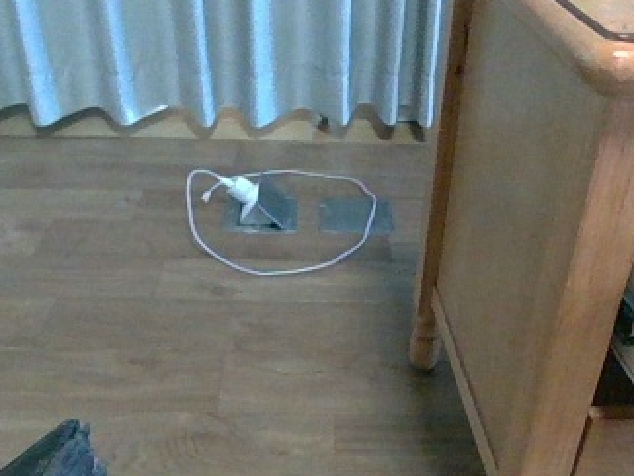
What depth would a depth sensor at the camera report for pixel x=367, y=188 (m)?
1.43
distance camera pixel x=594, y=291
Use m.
0.44
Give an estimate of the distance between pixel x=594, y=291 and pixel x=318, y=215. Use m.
0.90
